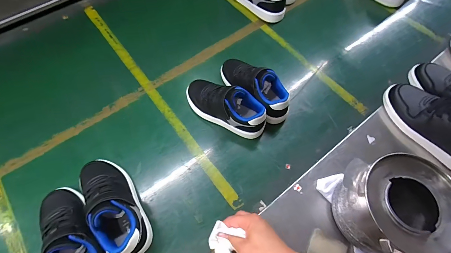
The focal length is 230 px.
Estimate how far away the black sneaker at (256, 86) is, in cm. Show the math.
Opposite edges: (224, 61), (286, 117)
True span across the line of sight: about 18.5 cm
Span in pixels = sqrt((286 - 224)^2 + (117 - 61)^2) = 84 px
Depth = focal length * true span / span in pixels = 230 * 18.5 / 84 = 50.7 cm
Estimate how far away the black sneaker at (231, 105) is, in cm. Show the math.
Opposite edges: (187, 86), (265, 123)
True span across the line of sight: about 18.3 cm
Span in pixels = sqrt((265 - 187)^2 + (123 - 86)^2) = 86 px
Depth = focal length * true span / span in pixels = 230 * 18.3 / 86 = 48.9 cm
